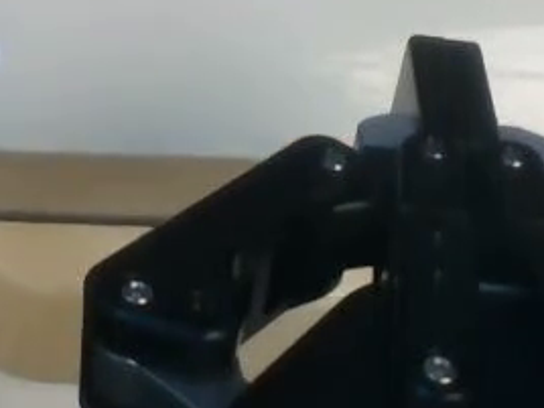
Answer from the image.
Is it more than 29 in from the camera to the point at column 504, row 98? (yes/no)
no
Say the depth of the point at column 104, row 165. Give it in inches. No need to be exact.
13 in
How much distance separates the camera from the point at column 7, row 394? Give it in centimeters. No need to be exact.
46 cm
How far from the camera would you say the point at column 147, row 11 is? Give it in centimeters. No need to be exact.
32 cm
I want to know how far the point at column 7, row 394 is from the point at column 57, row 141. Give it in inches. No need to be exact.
7 in
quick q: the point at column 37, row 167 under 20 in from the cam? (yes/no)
yes
